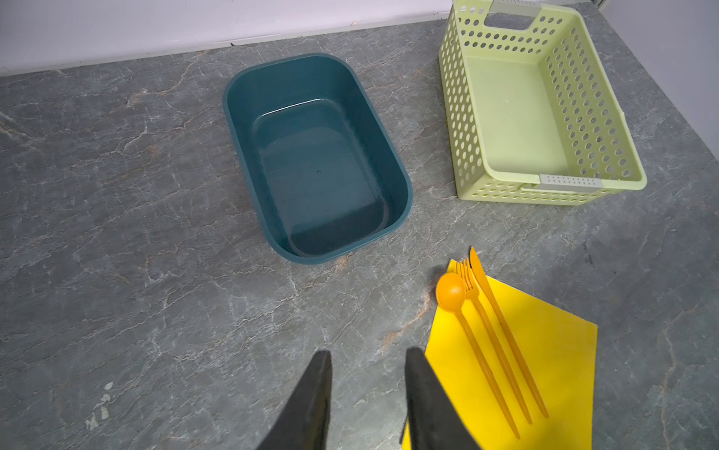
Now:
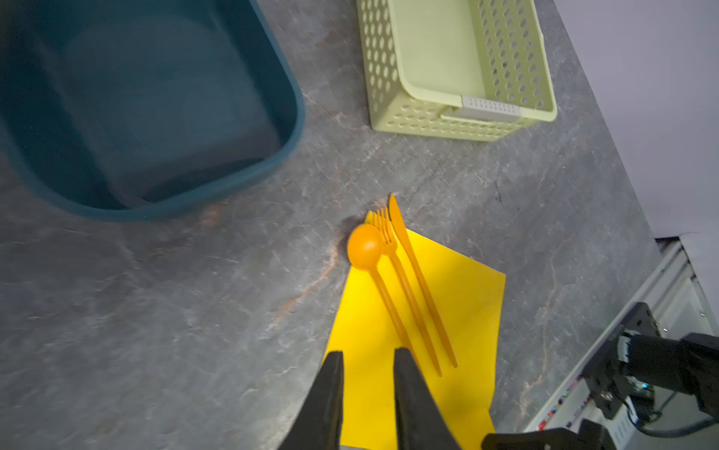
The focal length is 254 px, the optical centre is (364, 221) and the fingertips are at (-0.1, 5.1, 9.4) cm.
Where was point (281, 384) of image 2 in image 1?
[384, 402]
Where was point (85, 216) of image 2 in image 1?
[277, 259]
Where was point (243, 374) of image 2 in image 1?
[358, 387]
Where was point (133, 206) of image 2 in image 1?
[302, 256]
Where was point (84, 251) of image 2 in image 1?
[271, 280]
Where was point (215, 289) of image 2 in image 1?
[341, 316]
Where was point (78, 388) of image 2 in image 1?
[261, 371]
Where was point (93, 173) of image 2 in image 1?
[281, 232]
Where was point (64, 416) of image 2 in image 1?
[253, 388]
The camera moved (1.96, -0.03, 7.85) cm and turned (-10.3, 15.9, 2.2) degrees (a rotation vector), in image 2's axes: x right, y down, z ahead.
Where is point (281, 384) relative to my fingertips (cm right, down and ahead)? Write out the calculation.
In image 1: (384, 402)
Lens distortion: small, but non-square pixels can throw off triangulation
Depth: about 21.8 cm
Right of the camera: about -7.1 cm
Down from the camera: about 13.1 cm
Offset = (right, down, depth) - fingertips = (-7.1, 13.1, 21.8) - (-0.1, 5.1, 9.4) = (-7.0, 8.0, 12.4) cm
Would closing now pinch that exact spot? no
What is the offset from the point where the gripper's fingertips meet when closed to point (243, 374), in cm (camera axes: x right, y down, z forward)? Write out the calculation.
In image 1: (358, 387)
Lens distortion: small
Corrected for the turn = (358, 387) rotated by (10.3, -15.9, -2.2) degrees = (294, 335)
Disparity in x = 294 - 243 = 51 px
Pixels from centre = 294 - 364 = -70 px
Depth = (focal length * move right - pixels from centre * move ahead) / disparity = (254 * 1.96 - (-70) * 7.85) / 51 = (497.84 - (-549.5)) / 51 = 1047.34 / 51 = 20.5 cm
Right of the camera: about -9.8 cm
Down from the camera: about 11.6 cm
Offset = (right, down, depth) - fingertips = (-9.8, 11.6, 20.5) - (-0.1, 5.1, 9.4) = (-9.7, 6.5, 11.1) cm
Would closing now pinch that exact spot? no
